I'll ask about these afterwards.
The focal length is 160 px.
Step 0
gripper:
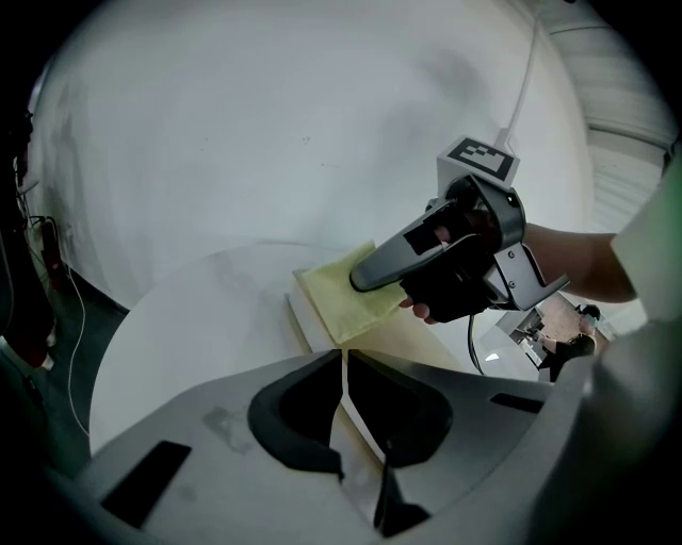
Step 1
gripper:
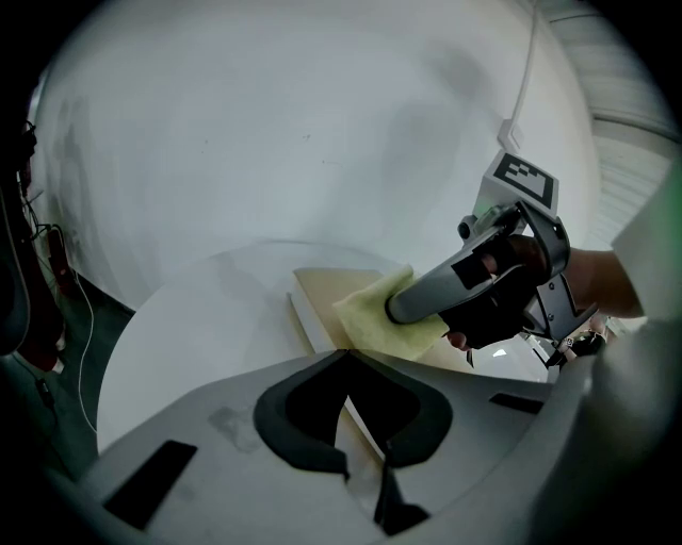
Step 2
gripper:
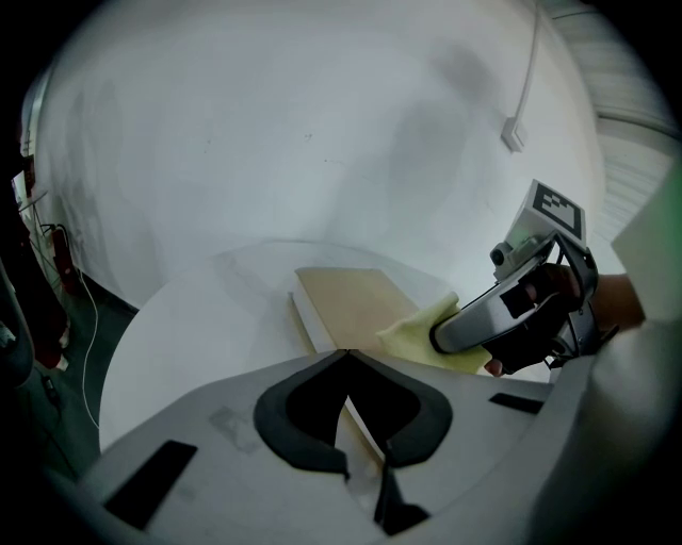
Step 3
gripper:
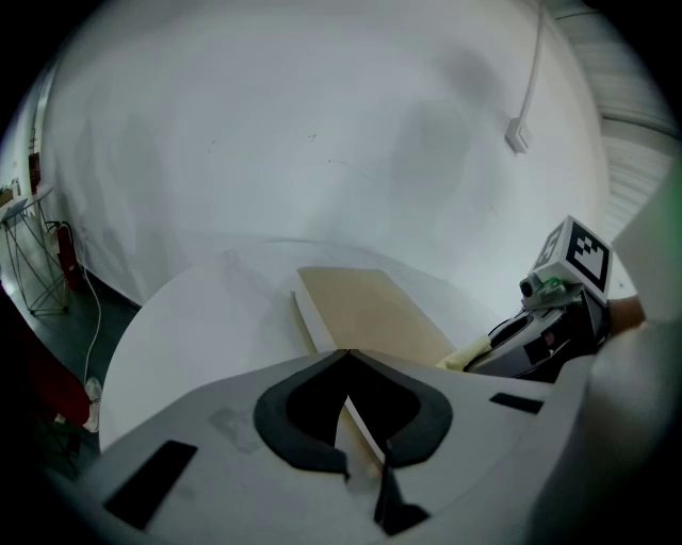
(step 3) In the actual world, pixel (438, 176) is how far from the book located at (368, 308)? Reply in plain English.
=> It comes to 0.411 m.
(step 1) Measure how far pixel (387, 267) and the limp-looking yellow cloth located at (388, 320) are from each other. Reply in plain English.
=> Around 0.325 m.
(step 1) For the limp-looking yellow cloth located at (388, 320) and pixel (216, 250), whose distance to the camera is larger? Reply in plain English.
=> Pixel (216, 250) is deeper.
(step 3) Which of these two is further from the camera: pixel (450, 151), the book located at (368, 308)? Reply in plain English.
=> Pixel (450, 151) is the farther one.
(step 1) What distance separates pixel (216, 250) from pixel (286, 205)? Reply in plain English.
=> It's about 0.255 m.
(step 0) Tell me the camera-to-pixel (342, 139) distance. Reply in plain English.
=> Close to 0.305 m.
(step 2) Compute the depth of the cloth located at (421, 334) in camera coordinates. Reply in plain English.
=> Close to 0.110 m.
